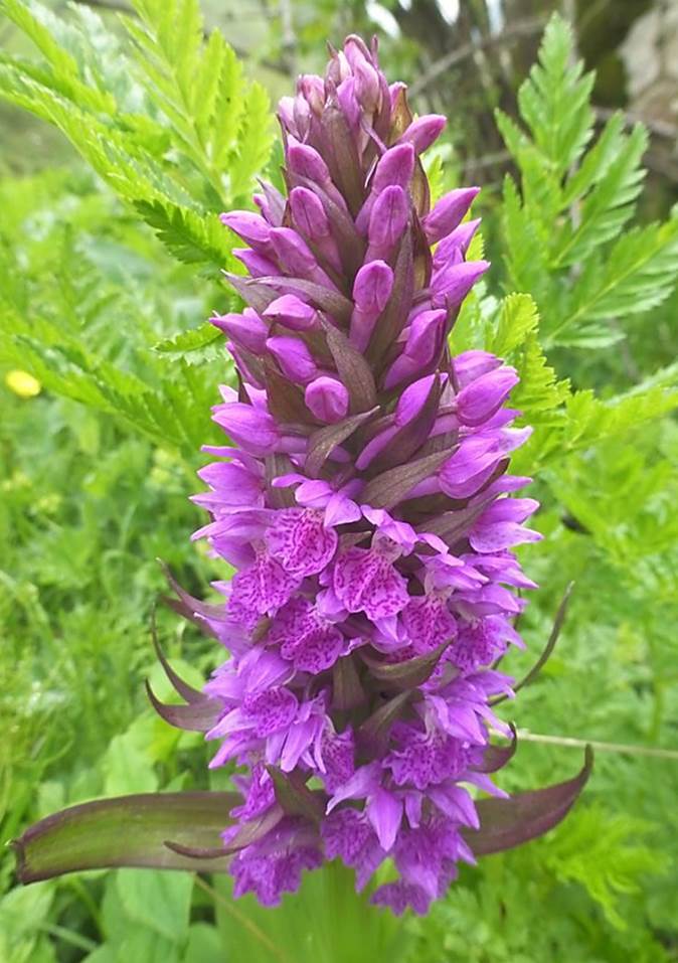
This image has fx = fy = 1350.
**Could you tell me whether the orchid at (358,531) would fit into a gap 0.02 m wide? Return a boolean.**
False

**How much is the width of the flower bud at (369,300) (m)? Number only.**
0.004

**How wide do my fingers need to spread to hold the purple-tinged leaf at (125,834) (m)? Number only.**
0.010

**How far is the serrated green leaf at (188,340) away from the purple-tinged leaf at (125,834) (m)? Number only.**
0.072

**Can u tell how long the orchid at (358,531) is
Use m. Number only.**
0.109

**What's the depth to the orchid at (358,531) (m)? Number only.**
0.176

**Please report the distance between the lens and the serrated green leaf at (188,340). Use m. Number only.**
0.185

